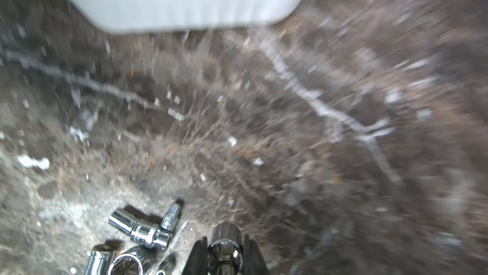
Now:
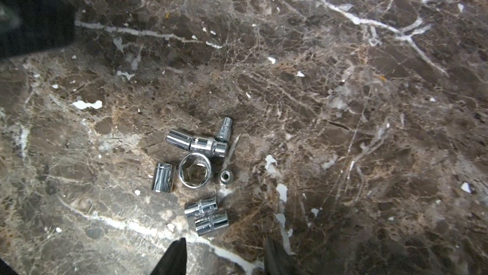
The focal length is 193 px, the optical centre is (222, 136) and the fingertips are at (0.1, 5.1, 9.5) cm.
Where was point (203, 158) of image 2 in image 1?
[136, 261]
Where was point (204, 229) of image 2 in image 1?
out of view
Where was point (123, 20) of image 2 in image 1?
[84, 69]
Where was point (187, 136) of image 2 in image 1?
[131, 219]
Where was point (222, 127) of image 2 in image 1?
[167, 215]
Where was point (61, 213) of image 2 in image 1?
out of view
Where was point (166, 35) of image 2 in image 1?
[128, 95]
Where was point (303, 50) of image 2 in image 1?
[264, 136]
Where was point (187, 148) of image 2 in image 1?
[128, 234]
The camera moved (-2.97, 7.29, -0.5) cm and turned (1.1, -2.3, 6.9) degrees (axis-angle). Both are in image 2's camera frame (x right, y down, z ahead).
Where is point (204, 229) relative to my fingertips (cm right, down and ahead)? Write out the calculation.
In image 1: out of view, so can't triangulate
Depth ≈ 14.4 cm
Right of the camera ≈ -1.4 cm
Down from the camera ≈ 6.4 cm
From the fingertips = (right, down, depth) − fingertips = (-1.4, 6.4, 14.4) − (0.1, 5.1, 9.5) = (-1.5, 1.3, 4.9) cm
If I closed now, would that point be between the fingertips? no
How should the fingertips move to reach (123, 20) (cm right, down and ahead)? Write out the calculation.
In image 1: (84, 69)
Lens distortion: small
Without the rotation = (84, 69) rotated by (-1.1, 2.3, -6.9) degrees = (90, 91)
Disparity in y = 91 − 20 = 71 px
Pixels from centre = 91 − 136 = -45 px
Depth = (focal length × move down − pixels from centre × move ahead) / disparity = (193 × 7.29 − (-45) × (-0.5)) / 71 = (1406.97 − 22.5) / 71 = 1384.47 / 71 = 19.5 cm
Right of the camera ≈ -10.1 cm
Down from the camera ≈ -11.0 cm
From the fingertips = (right, down, depth) − fingertips = (-10.1, -11.0, 19.5) − (0.1, 5.1, 9.5) = (-10.2, -16.1, 10.0) cm
If I closed now, would that point be between the fingertips? no
